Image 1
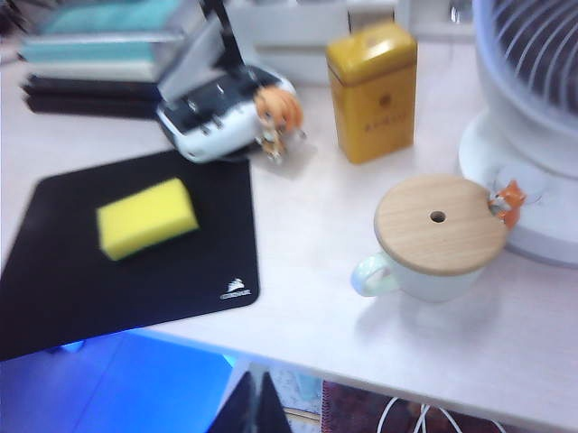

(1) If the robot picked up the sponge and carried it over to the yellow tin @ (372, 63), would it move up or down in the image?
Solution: Up
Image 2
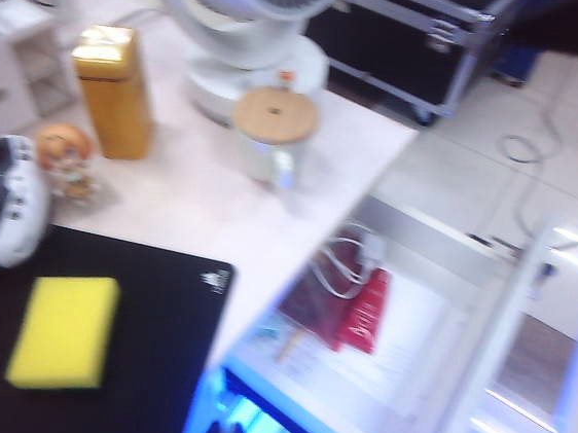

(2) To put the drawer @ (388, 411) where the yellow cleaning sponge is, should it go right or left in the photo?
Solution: Left
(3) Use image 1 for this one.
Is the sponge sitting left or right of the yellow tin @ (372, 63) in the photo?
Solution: Left
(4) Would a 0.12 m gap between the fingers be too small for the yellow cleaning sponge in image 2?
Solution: No
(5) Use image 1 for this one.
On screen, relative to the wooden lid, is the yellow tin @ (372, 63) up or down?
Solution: Up
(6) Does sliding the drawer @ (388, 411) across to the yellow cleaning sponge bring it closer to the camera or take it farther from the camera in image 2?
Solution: Closer
